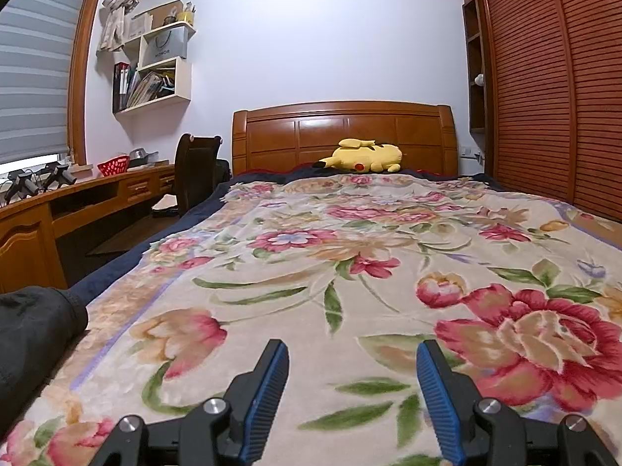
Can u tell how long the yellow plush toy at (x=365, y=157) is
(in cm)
40.0
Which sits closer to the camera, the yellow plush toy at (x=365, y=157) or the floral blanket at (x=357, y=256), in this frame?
floral blanket
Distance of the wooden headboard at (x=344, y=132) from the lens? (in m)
1.794
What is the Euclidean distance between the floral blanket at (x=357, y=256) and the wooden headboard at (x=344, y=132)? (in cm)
146.2
